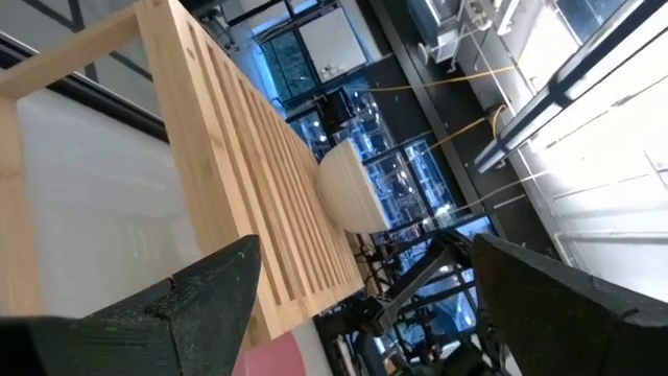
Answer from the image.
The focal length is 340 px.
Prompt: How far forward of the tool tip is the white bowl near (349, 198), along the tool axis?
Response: 36.4 cm

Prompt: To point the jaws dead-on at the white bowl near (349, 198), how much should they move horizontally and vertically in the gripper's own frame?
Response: right by 0.6 cm, down by 12.3 cm

